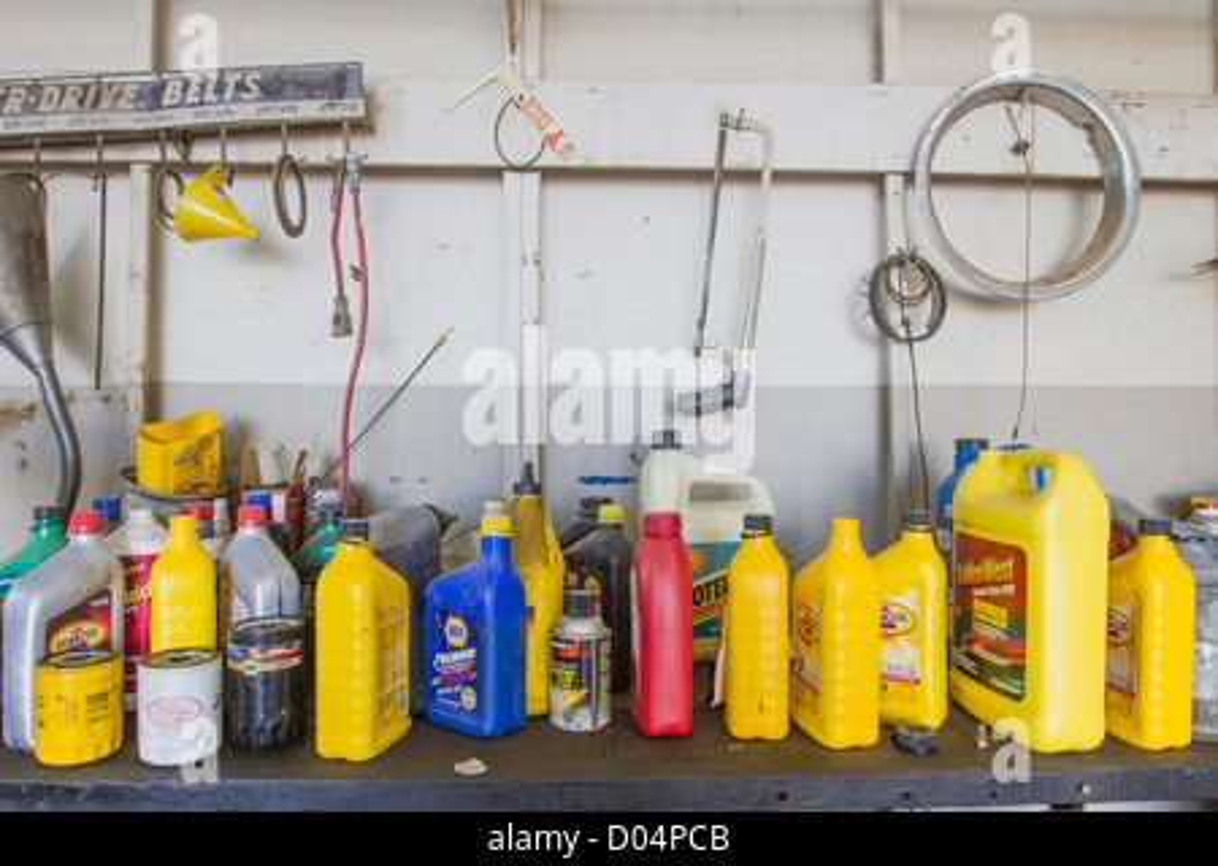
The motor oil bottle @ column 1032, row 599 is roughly 15.0 cm across.
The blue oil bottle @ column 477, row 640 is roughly 9.8 cm across.
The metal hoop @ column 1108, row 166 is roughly 32.9 cm across.
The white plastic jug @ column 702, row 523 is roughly 17.5 cm across.
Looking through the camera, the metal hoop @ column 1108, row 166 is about 124.2 cm away.
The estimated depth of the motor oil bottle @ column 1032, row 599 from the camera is 83.3 cm.
